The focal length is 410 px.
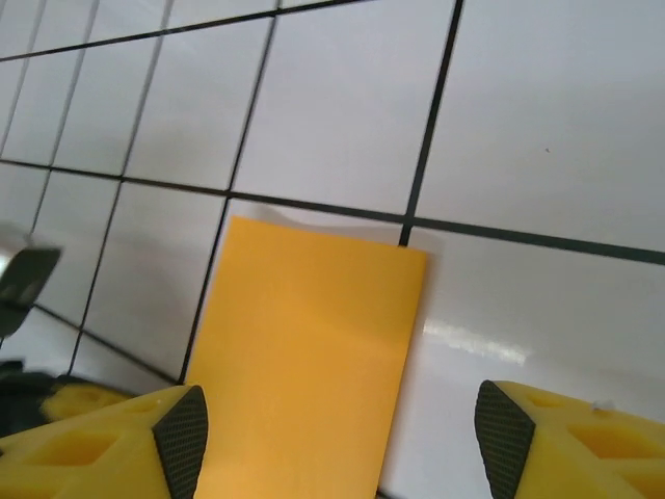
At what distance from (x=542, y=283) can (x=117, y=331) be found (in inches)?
8.86

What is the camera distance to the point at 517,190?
0.140 m

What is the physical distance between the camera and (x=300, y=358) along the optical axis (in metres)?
0.173

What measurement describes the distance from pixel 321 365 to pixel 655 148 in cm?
13.5

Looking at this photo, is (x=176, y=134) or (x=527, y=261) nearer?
(x=527, y=261)

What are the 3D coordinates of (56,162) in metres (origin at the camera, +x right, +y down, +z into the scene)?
(-0.212, -0.070, 0.313)

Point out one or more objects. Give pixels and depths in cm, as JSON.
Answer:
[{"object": "paper", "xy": [313, 355], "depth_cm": 17.0}]

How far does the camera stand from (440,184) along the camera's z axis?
6.09 inches

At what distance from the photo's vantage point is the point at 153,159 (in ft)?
0.819

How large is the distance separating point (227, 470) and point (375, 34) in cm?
20.5

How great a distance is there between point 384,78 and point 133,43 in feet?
0.683

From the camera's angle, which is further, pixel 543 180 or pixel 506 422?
pixel 543 180

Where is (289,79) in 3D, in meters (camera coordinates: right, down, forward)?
(-0.021, -0.086, 0.203)

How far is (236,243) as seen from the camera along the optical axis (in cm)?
20.2

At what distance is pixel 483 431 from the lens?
0.089 metres

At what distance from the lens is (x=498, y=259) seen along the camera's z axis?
14.0cm

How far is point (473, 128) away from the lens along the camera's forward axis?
152 millimetres

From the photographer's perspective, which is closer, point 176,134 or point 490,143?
point 490,143
